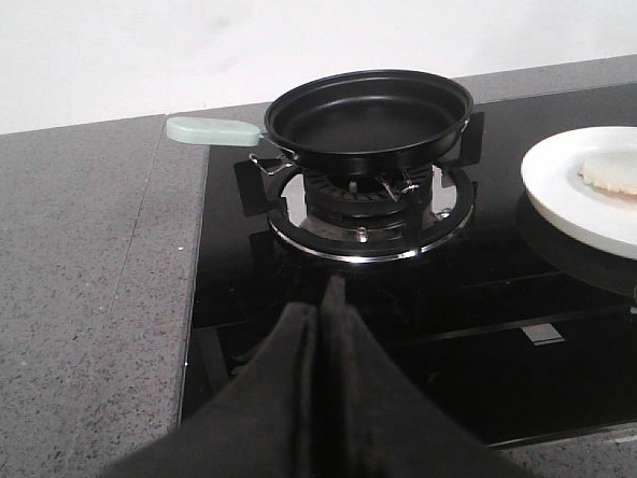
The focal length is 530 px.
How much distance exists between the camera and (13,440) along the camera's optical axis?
1.015 feet

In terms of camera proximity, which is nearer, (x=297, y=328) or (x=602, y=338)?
(x=297, y=328)

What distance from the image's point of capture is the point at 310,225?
1.410 ft

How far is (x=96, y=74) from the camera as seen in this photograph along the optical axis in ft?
2.120

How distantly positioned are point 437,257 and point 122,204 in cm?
30.6

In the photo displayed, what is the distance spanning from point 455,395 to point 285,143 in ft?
0.678

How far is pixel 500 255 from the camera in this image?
1.297 feet

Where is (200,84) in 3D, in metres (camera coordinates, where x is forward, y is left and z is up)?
(0.670, 0.150, 0.197)

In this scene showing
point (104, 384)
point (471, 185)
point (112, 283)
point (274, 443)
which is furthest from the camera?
point (471, 185)

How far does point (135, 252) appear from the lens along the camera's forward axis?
44.6cm

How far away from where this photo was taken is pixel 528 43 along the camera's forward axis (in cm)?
69.1

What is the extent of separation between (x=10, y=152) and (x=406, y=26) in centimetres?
50.2

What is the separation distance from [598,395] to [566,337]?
42 mm

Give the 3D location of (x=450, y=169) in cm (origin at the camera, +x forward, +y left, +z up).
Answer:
(48.1, -12.1, 6.4)

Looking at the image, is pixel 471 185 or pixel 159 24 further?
pixel 159 24

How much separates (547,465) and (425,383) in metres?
0.072

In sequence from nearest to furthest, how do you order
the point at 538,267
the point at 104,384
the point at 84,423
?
1. the point at 84,423
2. the point at 104,384
3. the point at 538,267

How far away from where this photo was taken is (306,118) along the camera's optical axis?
1.507 feet

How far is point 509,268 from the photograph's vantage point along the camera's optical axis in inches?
15.05

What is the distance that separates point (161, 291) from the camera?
404 millimetres

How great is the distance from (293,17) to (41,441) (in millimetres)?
518

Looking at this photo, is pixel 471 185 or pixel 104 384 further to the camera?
pixel 471 185

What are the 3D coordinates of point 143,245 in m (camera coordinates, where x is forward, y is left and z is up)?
(0.454, 0.149, -0.006)
